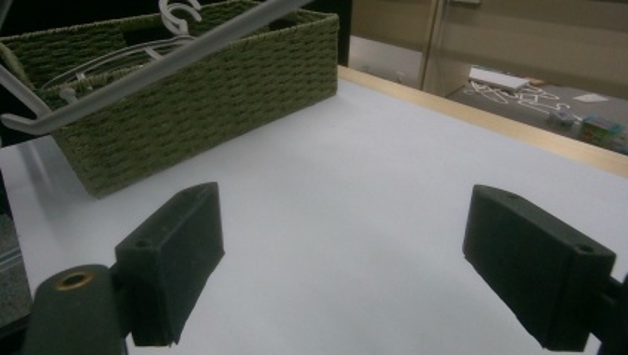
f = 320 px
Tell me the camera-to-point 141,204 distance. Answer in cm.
33.2cm
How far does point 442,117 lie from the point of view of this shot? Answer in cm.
46.2cm
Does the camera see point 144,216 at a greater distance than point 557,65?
no
